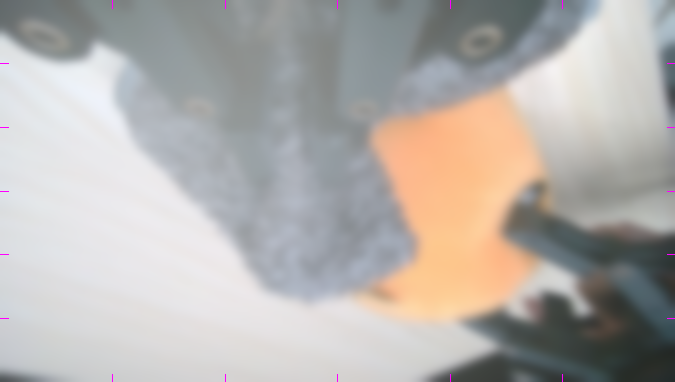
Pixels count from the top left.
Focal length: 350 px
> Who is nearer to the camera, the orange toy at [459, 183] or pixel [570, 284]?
The orange toy at [459, 183]
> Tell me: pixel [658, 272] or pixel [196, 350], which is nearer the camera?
Pixel [658, 272]
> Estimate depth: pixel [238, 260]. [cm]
27.5 cm
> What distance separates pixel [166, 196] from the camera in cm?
22.1 cm
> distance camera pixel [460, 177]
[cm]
13.3 cm
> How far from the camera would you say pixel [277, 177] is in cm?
9.2 cm
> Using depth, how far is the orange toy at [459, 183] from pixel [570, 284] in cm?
34.1 cm
